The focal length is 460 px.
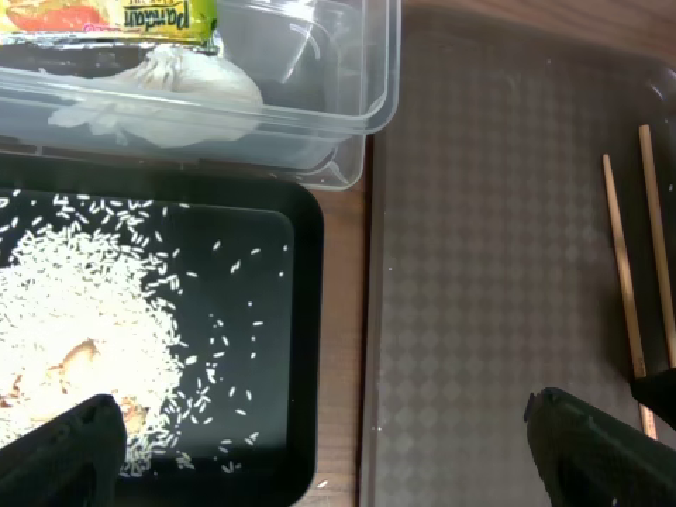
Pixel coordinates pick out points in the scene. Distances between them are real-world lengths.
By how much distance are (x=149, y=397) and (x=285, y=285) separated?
107 mm

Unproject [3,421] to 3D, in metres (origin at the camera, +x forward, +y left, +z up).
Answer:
(0.247, 0.187, -0.094)

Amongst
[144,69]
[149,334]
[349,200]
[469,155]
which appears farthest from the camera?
[469,155]

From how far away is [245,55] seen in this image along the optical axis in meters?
0.31

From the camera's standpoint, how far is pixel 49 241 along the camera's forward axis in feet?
0.87

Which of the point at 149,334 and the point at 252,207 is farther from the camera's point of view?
the point at 252,207

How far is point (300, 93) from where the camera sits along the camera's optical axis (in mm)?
322

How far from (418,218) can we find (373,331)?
0.290ft

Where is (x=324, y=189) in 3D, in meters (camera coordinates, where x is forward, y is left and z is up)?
(0.317, 0.010, 0.044)

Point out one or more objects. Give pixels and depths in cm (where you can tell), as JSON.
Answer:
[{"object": "clear tub", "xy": [352, 85]}, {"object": "green-and-yellow wrapper", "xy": [99, 17]}, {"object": "white paper", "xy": [172, 97], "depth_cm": 20.6}, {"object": "rice scraps", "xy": [35, 324], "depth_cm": 25.8}]

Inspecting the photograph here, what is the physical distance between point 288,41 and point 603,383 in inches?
13.89

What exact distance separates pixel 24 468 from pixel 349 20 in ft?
1.04

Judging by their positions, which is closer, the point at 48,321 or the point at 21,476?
the point at 21,476

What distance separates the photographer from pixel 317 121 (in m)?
0.22

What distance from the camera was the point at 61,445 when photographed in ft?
0.24

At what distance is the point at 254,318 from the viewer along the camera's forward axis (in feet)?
0.97

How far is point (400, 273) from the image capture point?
326mm

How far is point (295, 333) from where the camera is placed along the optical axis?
0.986 feet
